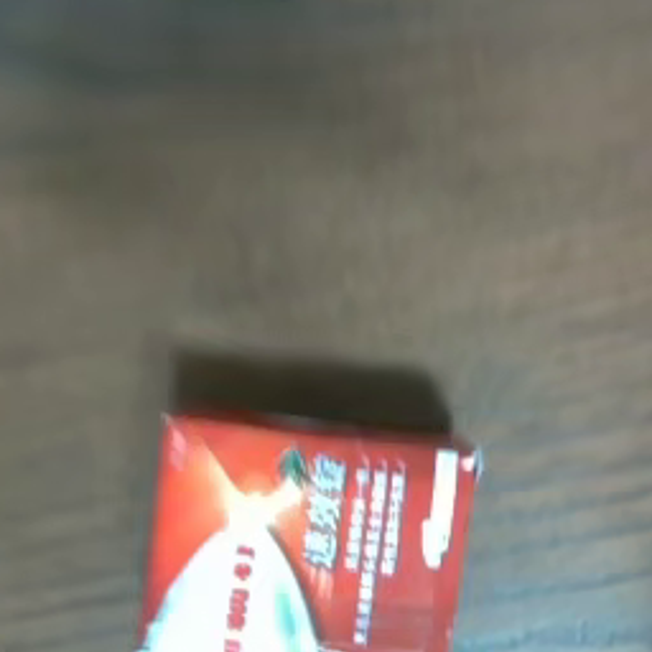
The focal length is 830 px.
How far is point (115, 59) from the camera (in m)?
0.27
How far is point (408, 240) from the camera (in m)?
0.26
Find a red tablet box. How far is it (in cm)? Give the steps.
Location: (311, 515)
Endpoints: (155, 531), (460, 573)
Size in pixels = √((460 − 155)² + (573 − 531)²) = 308 px
Real size ≈ 8.3 cm
Depth = focal length × real size / size in pixels = 830 × 8.3 / 308 = 22.4 cm
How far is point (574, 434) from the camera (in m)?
0.26
